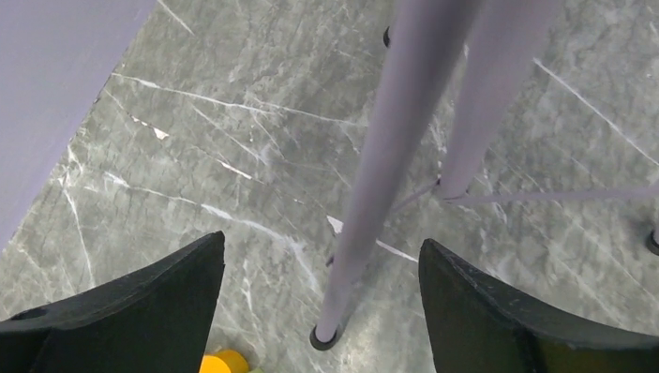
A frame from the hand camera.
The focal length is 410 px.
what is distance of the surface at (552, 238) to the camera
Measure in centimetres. About 29.7 centimetres
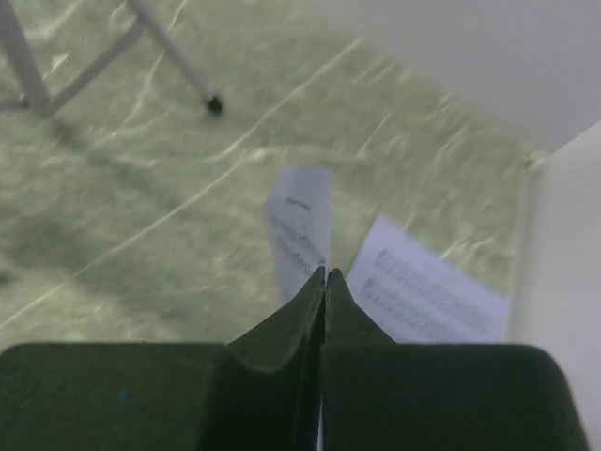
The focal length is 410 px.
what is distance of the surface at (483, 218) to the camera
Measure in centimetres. About 55.2 centimetres
